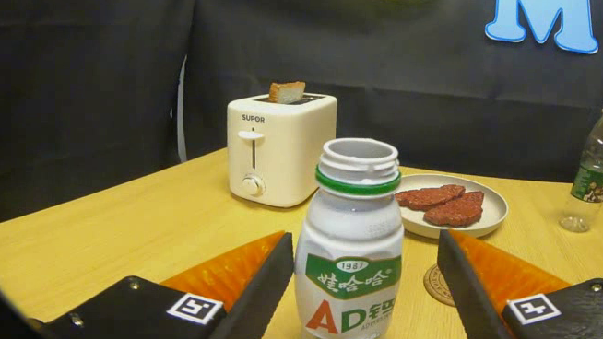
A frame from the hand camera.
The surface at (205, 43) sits 804 mm from the camera.
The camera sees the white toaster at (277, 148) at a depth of 413 mm.
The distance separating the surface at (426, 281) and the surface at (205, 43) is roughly 871 mm.
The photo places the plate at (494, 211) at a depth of 385 mm.
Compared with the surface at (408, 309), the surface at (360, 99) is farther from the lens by 432 mm.
